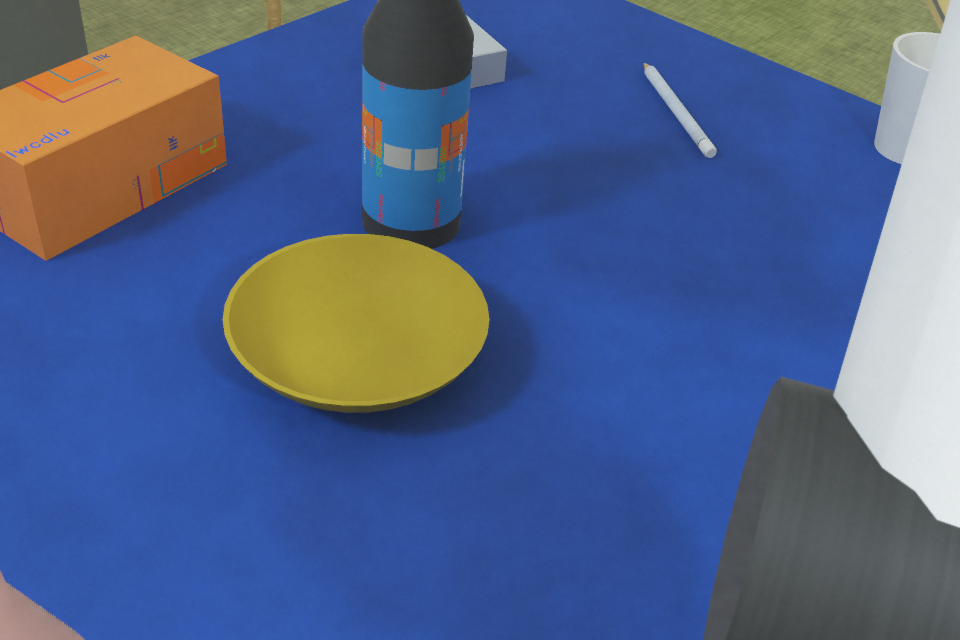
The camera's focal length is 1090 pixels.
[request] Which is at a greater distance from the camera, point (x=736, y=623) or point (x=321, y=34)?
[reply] point (x=321, y=34)
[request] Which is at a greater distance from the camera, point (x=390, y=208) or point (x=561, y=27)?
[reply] point (x=561, y=27)
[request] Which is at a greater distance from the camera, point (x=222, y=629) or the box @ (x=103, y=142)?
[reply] the box @ (x=103, y=142)
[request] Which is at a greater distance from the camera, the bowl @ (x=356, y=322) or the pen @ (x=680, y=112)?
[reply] the pen
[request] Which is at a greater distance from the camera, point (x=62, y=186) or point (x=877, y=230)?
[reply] point (x=877, y=230)
